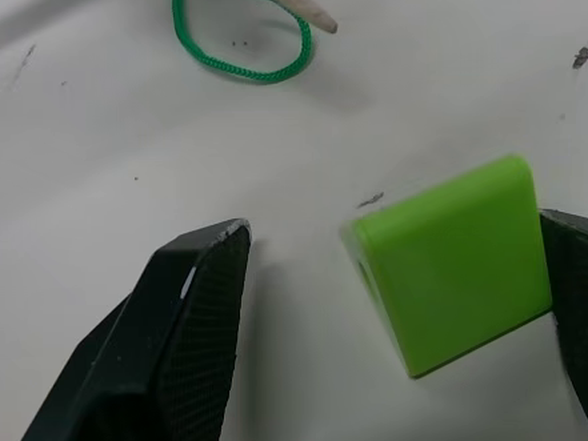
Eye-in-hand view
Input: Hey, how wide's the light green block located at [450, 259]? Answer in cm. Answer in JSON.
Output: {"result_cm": 3.0}
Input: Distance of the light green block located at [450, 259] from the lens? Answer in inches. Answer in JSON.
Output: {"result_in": 3.3}
